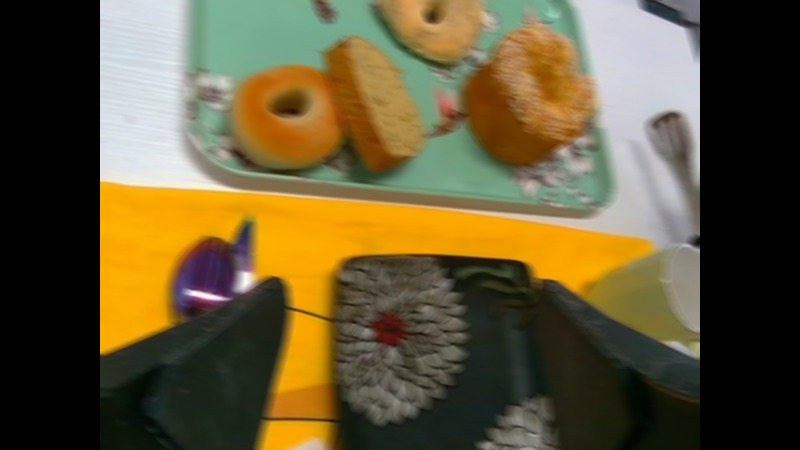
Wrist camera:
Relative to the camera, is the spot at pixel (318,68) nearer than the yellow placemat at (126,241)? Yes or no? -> no
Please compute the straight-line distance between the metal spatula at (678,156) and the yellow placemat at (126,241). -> Around 57.9 centimetres.
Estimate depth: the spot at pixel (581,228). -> Close to 54.9 centimetres.
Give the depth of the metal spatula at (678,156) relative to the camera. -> 59.2 centimetres, roughly.
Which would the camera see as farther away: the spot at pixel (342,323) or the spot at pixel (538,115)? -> The more distant is the spot at pixel (538,115).
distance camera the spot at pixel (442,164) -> About 48.9 centimetres from the camera.
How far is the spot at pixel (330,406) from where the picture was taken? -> Roughly 37.3 centimetres from the viewpoint.
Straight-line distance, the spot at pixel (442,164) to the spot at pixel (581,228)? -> Around 17.9 centimetres, point to point.
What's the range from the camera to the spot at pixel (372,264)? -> Close to 39.9 centimetres.
